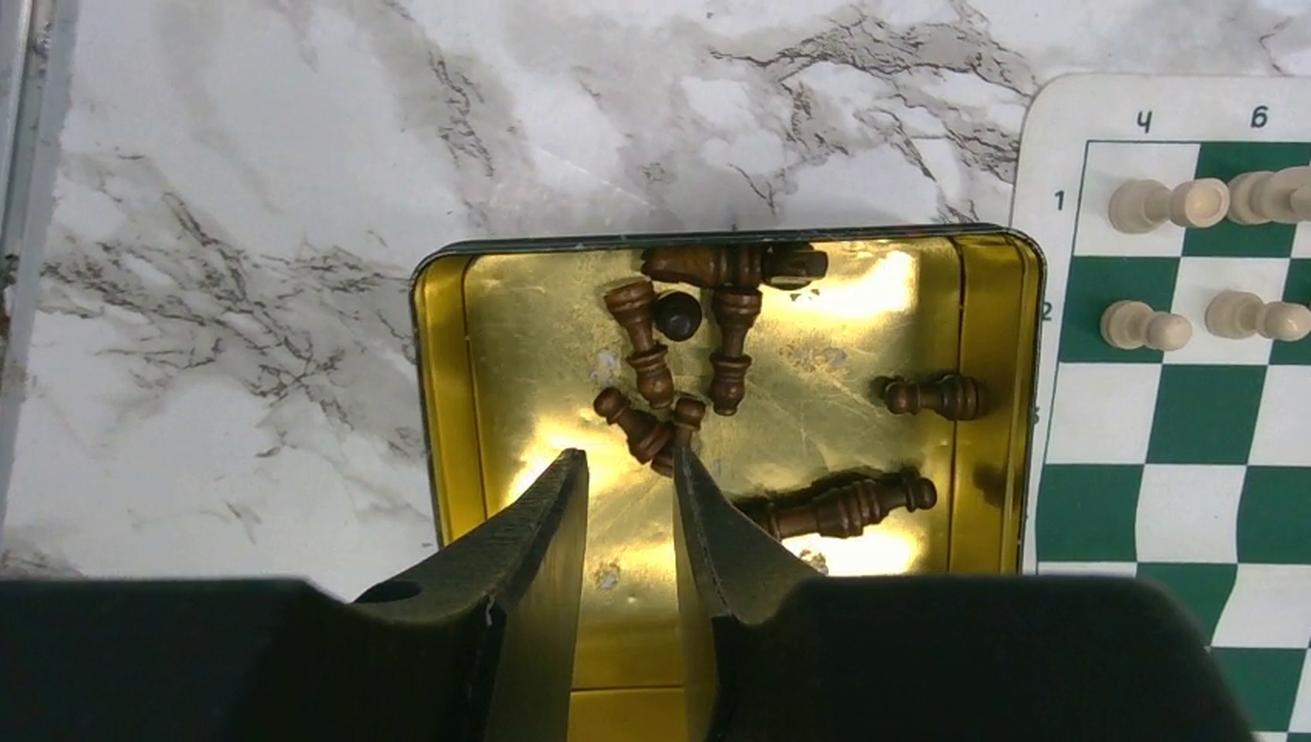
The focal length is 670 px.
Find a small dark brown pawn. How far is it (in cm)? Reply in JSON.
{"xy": [648, 433], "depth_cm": 22.6}
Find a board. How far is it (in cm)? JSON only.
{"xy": [1172, 432], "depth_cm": 23.8}
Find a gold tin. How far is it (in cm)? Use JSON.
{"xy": [922, 305], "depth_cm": 22.8}
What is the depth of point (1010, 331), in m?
0.193
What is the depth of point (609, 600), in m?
0.251
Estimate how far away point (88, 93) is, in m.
0.220
